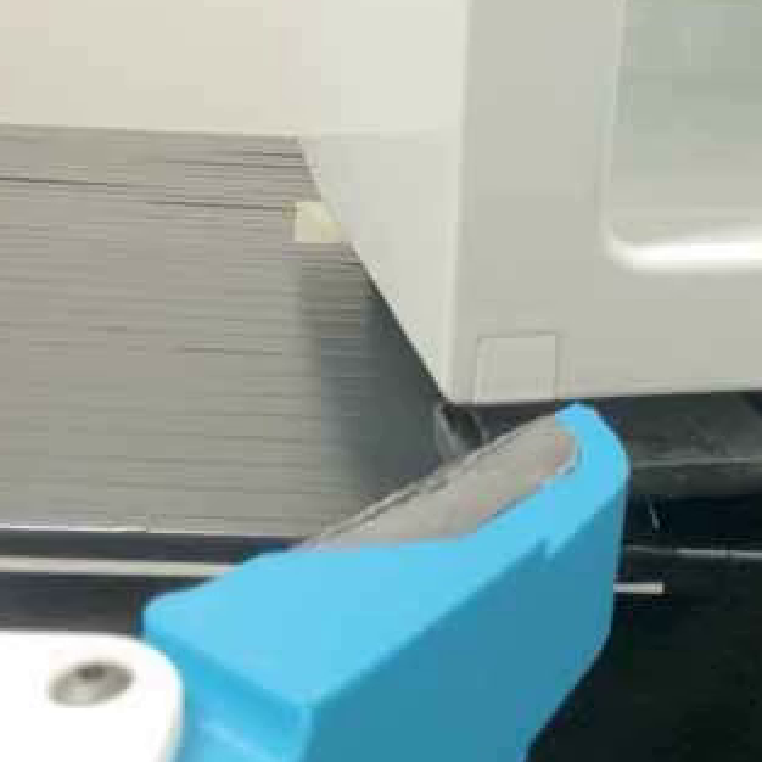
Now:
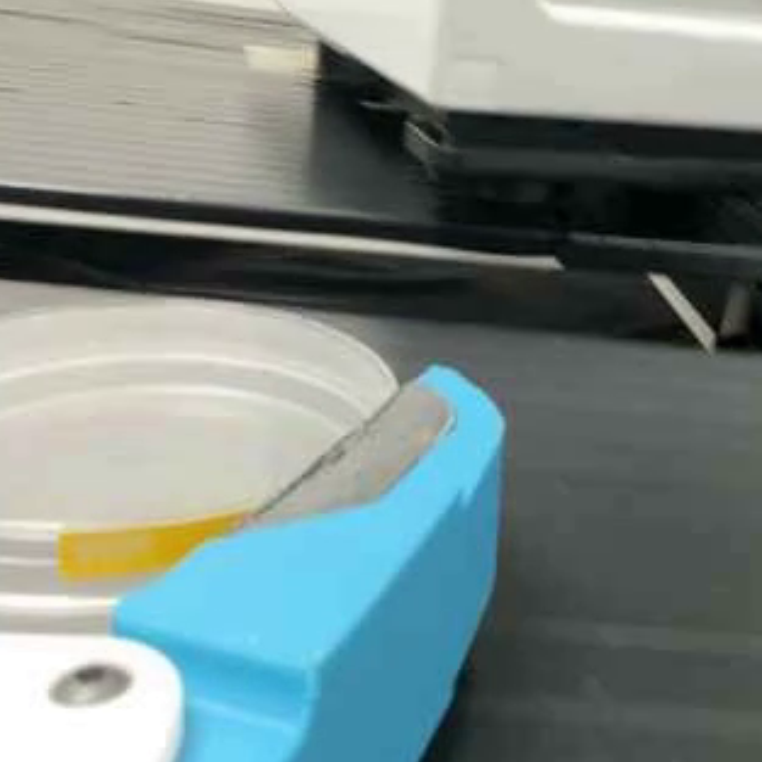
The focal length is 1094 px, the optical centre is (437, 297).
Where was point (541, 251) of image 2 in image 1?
[641, 576]
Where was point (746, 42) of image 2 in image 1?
out of view
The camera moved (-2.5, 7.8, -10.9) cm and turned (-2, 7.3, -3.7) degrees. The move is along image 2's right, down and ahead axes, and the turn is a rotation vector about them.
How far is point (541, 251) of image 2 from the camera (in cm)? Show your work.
Same point in image 1: (641, 576)
Lens distortion: small
Without the rotation = (641, 576) rotated by (2, -7.3, 3.7) degrees = (482, 540)
Shift in y = 540 − 251 = 289 px
Pixels from centre = 540 − 297 = 243 px
Depth = (focal length × move down − pixels from centre × move ahead) ÷ shift = (1094 × 7.8 − 243 × (-10.9)) ÷ 289 = (8533.2 − (-2648.7)) ÷ 289 = 11181.9 ÷ 289 = 38.7 cm
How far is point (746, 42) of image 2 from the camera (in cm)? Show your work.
Same point in image 1: out of view, so can't triangulate
Depth ≈ 37.8 cm
